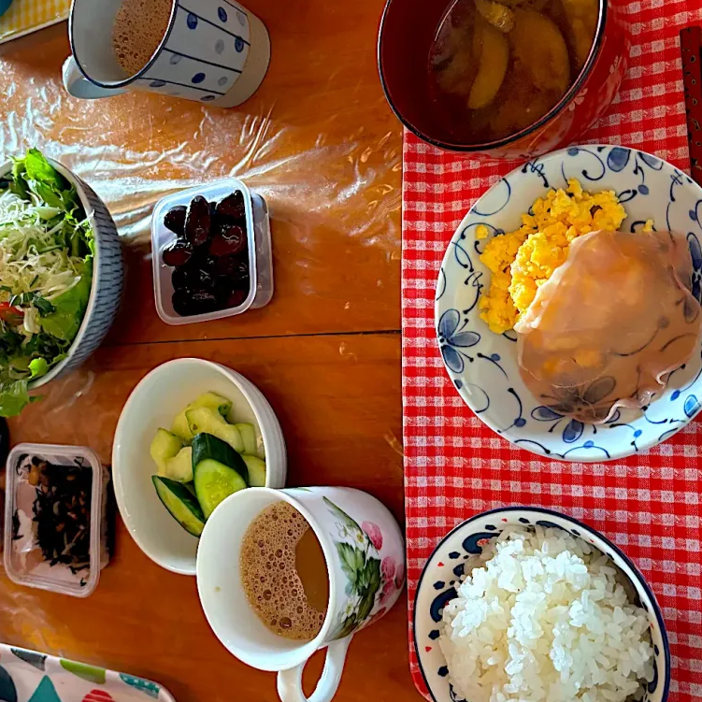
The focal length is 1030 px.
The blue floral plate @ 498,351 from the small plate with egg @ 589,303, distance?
1.9in or so.
